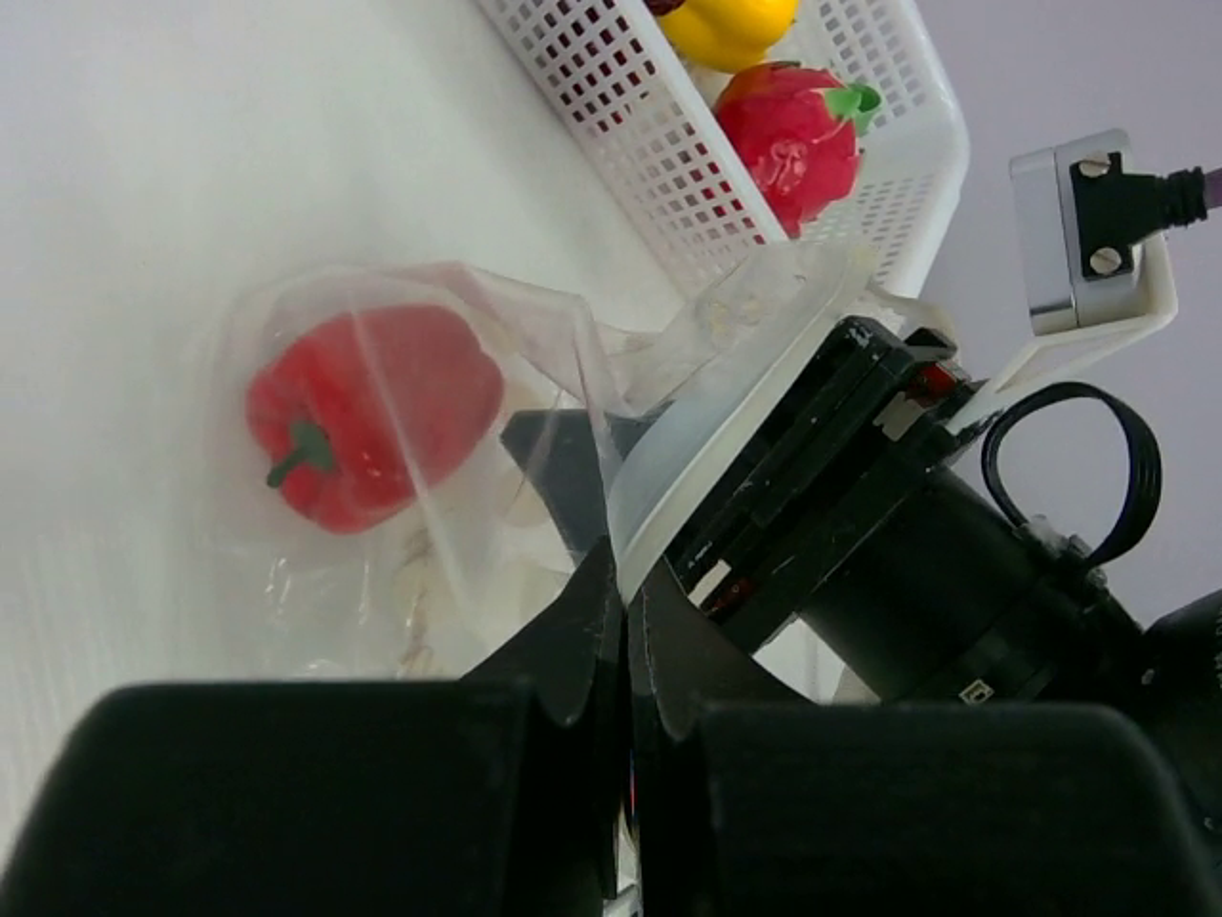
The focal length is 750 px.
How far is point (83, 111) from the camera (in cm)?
26.0
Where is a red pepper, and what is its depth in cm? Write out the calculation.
Location: (791, 119)
Endpoints: (770, 63), (849, 191)
Apparent size = √((849 − 770)² + (191 − 63)²) = 150 px
True size ≈ 8.4 cm
Distance from the camera = focal length × true size / apparent size = 750 × 8.4 / 150 = 42.0 cm
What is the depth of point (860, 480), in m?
0.167
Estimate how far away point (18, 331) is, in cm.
24.0
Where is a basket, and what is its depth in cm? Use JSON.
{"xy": [600, 58], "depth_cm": 34.3}
